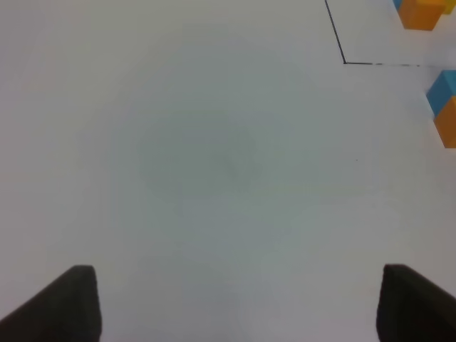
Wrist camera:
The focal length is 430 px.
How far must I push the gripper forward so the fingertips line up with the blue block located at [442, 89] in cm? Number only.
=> 36.8
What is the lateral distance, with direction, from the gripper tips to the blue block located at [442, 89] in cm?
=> right 22.8
